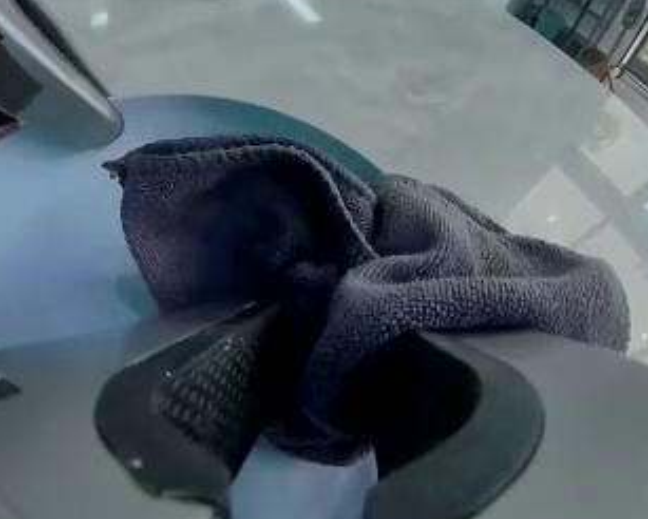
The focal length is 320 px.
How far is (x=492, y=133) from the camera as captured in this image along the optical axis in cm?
22.4

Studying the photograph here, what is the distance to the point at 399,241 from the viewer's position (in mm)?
112

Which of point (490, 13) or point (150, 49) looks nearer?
point (150, 49)

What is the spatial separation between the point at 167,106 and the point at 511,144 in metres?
0.247

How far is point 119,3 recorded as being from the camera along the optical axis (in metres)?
0.237

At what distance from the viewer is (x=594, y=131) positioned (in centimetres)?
25.2

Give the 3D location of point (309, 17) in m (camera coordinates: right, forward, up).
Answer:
(-0.016, 0.262, 0.244)

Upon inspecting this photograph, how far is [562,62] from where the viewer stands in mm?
312

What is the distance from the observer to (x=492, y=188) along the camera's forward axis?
200 millimetres

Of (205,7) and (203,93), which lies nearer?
(203,93)

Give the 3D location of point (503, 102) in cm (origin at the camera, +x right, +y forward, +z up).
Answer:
(17.0, 24.5, 13.4)

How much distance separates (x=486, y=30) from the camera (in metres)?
0.314

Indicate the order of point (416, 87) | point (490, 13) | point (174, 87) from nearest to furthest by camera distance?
point (174, 87) → point (416, 87) → point (490, 13)

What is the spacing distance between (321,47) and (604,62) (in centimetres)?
296.4

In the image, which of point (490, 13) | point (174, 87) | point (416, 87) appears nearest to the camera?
point (174, 87)

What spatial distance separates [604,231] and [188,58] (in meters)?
0.358

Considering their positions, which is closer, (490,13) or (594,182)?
(594,182)

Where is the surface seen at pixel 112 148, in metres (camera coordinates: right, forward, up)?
(-0.110, 0.140, 0.050)

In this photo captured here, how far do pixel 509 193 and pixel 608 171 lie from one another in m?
0.140

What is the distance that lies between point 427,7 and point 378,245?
399 millimetres

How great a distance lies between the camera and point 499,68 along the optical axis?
272 millimetres

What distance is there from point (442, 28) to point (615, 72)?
302.4cm

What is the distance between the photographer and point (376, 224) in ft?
0.366
